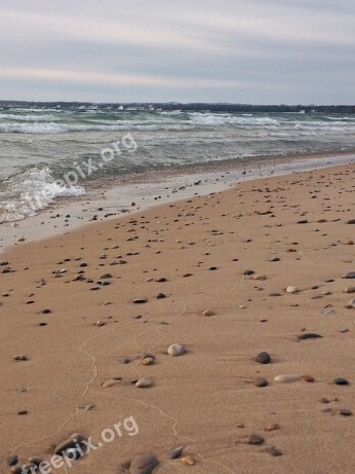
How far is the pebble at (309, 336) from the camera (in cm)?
415.2
